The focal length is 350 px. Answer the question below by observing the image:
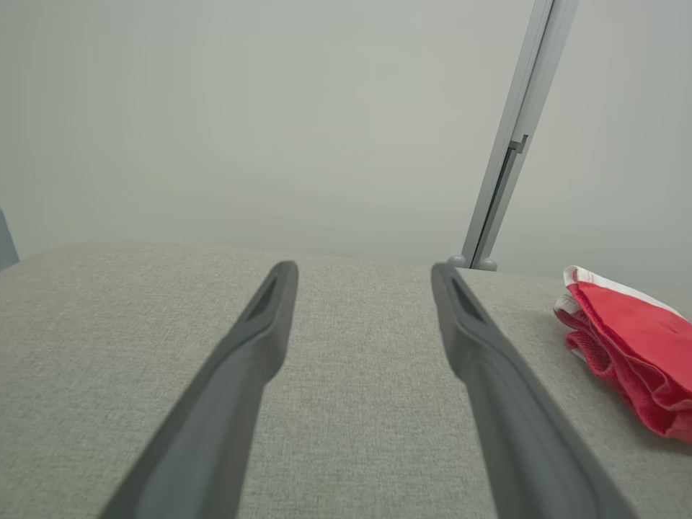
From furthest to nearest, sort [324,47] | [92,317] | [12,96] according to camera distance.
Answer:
[12,96] > [324,47] > [92,317]

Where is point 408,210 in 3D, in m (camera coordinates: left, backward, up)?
(-0.128, -0.704, 0.100)

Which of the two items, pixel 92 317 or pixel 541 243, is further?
pixel 541 243

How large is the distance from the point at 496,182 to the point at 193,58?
1.943 ft

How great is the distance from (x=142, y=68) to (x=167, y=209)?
0.843 feet

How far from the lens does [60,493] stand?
18.4cm

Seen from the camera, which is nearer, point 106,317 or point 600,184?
point 106,317

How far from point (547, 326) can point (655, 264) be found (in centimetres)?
64.4

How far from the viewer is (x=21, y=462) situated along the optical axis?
19.5 centimetres

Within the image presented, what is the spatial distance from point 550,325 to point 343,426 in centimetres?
23.8

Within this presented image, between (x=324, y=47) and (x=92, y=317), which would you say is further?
(x=324, y=47)

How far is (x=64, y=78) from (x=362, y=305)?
68.4cm

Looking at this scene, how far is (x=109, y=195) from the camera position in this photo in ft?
2.377

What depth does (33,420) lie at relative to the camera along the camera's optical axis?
21.8 centimetres

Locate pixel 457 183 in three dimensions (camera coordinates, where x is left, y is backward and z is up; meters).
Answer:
(-0.220, -0.672, 0.149)

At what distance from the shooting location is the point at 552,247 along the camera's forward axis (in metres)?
0.728

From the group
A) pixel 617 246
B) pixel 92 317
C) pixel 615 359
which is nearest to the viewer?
pixel 615 359

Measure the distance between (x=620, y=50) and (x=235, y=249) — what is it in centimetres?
70.8

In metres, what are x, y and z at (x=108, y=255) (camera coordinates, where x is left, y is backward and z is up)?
(0.263, -0.408, 0.004)

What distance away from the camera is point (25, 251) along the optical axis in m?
0.797

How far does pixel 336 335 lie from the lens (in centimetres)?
30.0

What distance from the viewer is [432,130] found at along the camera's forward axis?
24.71 inches

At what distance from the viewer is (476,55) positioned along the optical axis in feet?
1.857
